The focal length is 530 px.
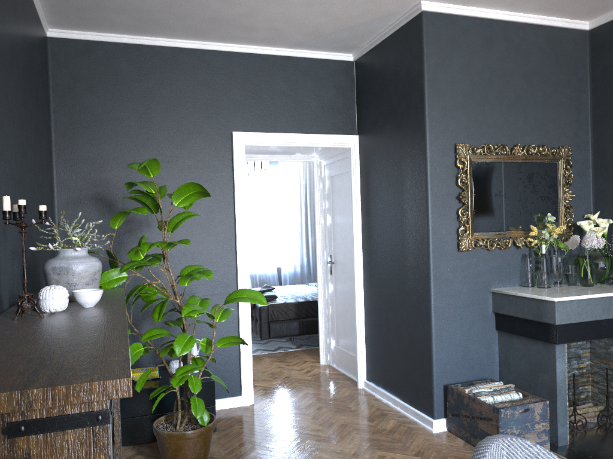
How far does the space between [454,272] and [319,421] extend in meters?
1.50

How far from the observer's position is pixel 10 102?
2.47 meters

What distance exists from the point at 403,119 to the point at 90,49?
243cm

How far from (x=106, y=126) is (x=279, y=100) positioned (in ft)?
4.66

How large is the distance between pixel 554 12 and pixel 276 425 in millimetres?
3694

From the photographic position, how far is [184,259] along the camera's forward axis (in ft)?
14.0

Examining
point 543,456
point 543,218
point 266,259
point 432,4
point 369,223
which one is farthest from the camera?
point 266,259

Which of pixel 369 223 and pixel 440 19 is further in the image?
pixel 369 223

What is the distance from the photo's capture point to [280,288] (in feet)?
24.3

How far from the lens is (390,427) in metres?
3.83

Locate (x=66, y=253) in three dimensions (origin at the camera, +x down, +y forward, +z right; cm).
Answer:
(7, 234, -106)

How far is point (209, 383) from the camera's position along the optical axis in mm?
3818

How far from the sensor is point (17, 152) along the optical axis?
259 cm

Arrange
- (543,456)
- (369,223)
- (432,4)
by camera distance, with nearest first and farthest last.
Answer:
1. (543,456)
2. (432,4)
3. (369,223)

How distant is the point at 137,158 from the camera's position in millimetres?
4153

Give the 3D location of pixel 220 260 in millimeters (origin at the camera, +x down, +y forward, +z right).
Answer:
(189, 4373, -708)

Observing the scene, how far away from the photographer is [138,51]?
4.15 m

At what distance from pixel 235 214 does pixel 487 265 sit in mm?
2012

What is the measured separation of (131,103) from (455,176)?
252 cm

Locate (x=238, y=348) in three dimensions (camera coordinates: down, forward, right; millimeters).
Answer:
(925, 4428, -567)

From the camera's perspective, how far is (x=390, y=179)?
13.9 feet

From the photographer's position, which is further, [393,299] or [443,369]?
[393,299]

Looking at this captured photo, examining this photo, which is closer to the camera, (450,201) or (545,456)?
(545,456)
